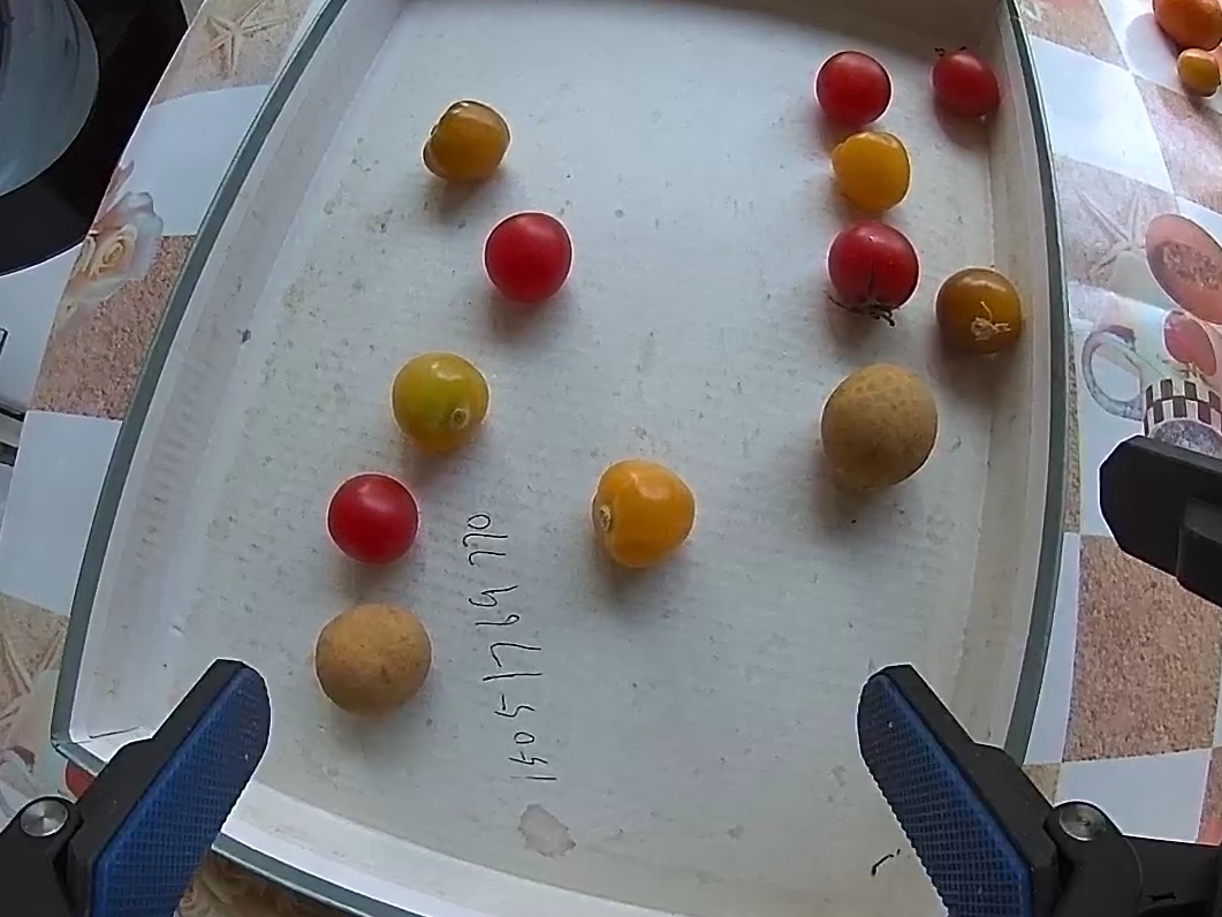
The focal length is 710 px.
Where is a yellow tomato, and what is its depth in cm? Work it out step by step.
Location: (639, 509)
Edges: (643, 460), (643, 567)
Apparent size = 567 - 460 = 107 px
Actual size ≈ 2.2 cm
Depth = focal length · actual size / apparent size = 710 · 2.2 / 107 = 14.6 cm
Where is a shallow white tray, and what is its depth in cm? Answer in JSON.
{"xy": [697, 836], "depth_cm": 14.4}
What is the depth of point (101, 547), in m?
0.144
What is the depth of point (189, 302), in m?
0.159
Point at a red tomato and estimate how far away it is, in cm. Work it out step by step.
Location: (370, 509)
Edges: (327, 518), (418, 518)
Apparent size = 418 - 327 = 91 px
Actual size ≈ 2.0 cm
Depth = focal length · actual size / apparent size = 710 · 2.0 / 91 = 15.6 cm
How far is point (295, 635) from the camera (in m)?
0.164
